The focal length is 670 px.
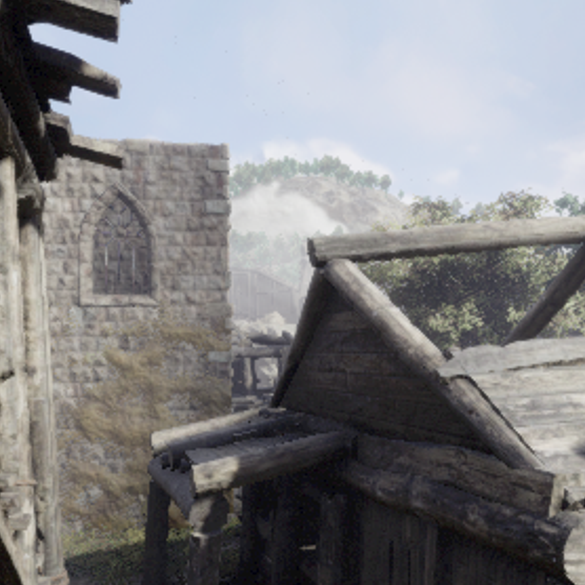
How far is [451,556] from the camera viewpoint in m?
6.87

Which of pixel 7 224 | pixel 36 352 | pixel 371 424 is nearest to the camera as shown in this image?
pixel 7 224

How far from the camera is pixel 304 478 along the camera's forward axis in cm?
1115

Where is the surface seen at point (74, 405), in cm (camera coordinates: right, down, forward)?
(-584, 312, 1823)

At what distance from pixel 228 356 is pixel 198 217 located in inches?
156

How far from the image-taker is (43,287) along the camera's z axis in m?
8.61

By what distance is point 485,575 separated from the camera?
6261 mm

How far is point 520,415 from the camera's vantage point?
651 centimetres

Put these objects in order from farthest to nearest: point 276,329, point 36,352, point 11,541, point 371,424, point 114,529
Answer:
point 276,329 → point 114,529 → point 371,424 → point 36,352 → point 11,541

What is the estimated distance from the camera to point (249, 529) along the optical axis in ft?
44.6

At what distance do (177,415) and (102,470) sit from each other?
2.47 metres

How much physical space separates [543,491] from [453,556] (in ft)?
5.44

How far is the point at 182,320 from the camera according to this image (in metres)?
18.9

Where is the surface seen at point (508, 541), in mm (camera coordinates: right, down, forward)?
(1970, 2287, 5846)

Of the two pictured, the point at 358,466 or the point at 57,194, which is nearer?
the point at 358,466

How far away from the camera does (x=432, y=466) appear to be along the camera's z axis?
734 cm

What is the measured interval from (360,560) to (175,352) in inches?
427

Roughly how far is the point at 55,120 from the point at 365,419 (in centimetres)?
537

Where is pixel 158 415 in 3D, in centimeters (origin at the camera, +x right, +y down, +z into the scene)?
(-365, 348, 1850)

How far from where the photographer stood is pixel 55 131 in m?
7.77

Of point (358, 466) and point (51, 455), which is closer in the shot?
point (51, 455)

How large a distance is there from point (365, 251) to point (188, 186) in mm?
10514
